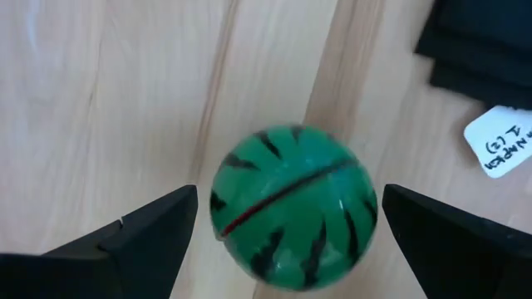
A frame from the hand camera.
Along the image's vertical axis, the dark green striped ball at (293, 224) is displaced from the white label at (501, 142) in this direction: down.
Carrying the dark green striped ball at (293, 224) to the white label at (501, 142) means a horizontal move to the right in the frame.
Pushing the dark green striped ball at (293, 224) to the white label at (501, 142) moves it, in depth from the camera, farther
